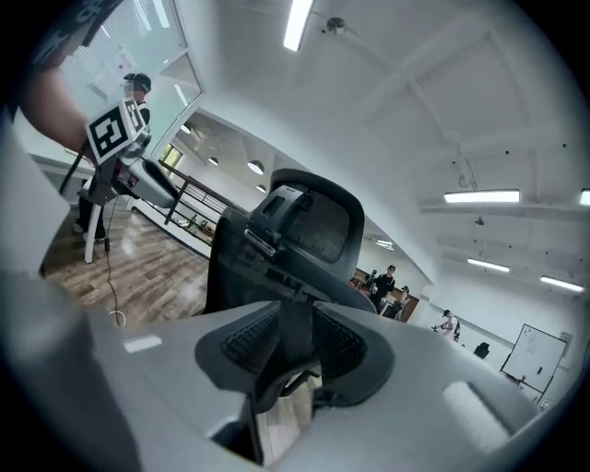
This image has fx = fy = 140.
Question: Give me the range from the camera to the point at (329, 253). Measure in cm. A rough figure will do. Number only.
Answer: 29

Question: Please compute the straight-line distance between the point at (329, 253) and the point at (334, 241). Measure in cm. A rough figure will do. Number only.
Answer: 3

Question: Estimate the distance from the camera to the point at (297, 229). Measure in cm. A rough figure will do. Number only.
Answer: 30

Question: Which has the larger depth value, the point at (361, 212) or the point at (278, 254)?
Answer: point at (361, 212)

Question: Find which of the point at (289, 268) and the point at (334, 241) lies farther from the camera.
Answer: point at (334, 241)

